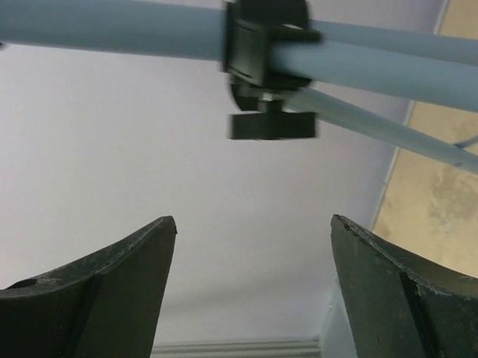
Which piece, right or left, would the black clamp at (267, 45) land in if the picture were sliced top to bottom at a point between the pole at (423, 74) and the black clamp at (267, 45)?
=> Left.
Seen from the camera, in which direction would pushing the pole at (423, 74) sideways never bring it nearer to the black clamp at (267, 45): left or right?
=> Right.
